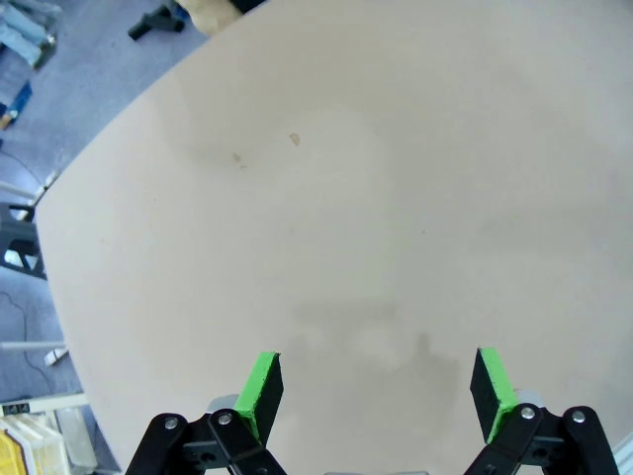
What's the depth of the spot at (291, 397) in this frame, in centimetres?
~28.2 cm
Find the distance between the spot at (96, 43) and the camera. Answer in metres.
~1.812 m
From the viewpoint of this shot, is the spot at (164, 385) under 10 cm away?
nope
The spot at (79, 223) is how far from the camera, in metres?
~0.379 m
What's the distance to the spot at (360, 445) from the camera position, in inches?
~10.3 in
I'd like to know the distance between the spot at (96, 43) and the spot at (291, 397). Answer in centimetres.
~256.4 cm
